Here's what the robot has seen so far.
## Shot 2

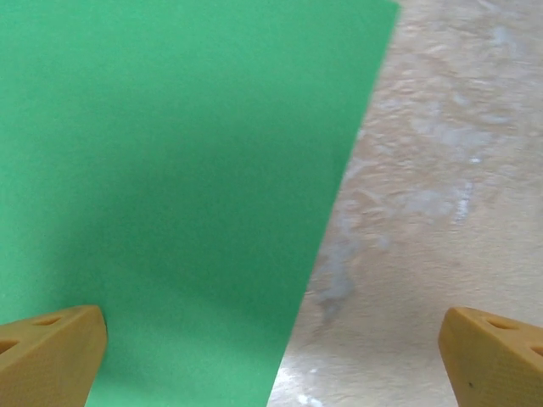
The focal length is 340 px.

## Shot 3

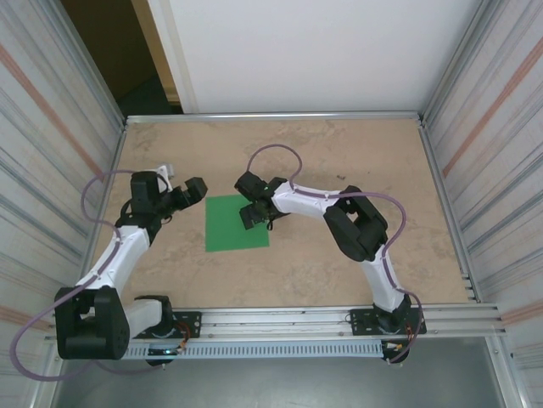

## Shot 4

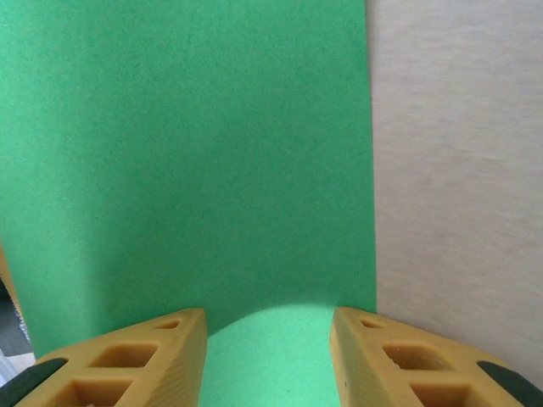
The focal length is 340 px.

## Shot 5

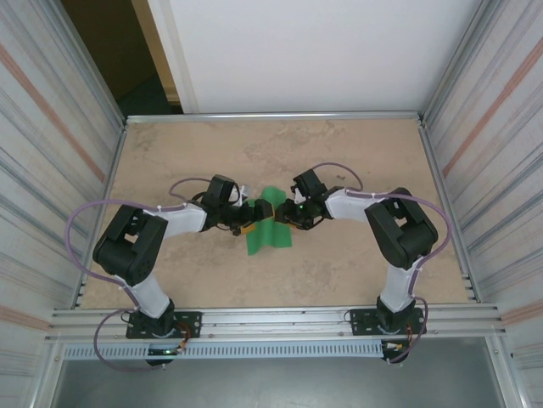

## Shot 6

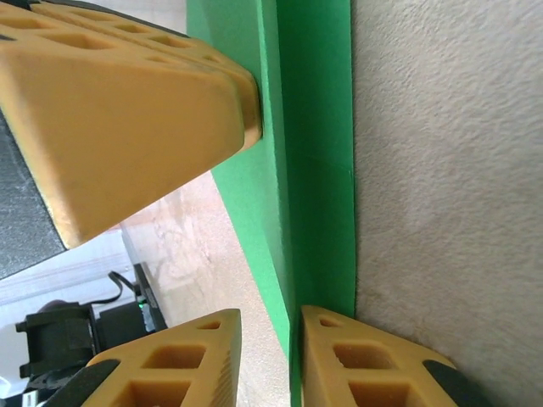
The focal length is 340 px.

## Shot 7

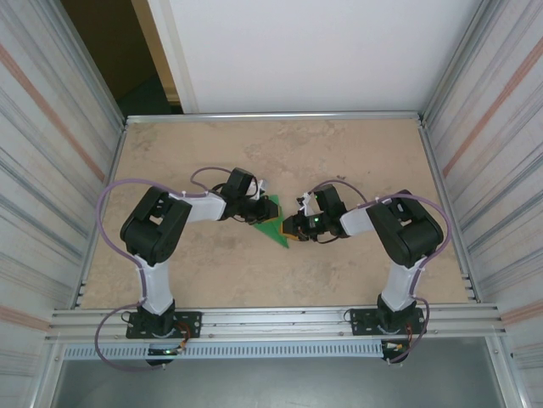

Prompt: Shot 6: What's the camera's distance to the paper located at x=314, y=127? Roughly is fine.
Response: about 78 mm

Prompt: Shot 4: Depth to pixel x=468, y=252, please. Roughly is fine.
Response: about 67 mm

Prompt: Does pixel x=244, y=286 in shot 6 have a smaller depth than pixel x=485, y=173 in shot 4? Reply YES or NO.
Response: NO

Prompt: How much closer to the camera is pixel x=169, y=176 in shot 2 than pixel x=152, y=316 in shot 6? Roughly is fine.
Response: 336 mm

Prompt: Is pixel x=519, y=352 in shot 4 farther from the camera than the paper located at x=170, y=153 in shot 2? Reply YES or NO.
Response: NO

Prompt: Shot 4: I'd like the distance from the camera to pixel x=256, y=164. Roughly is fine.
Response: about 80 mm

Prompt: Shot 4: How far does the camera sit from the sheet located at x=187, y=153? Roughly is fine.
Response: about 82 mm

